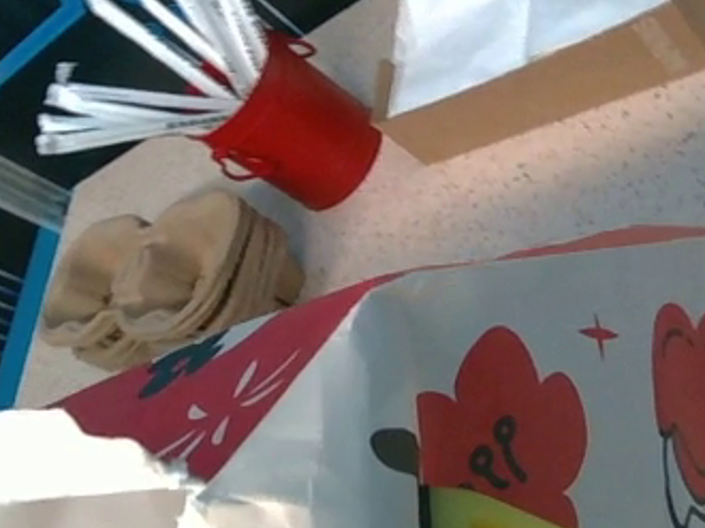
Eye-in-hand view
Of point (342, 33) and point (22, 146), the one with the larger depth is point (22, 146).
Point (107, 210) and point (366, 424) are eighty-seven centimetres apart.
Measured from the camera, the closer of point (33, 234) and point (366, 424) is point (366, 424).
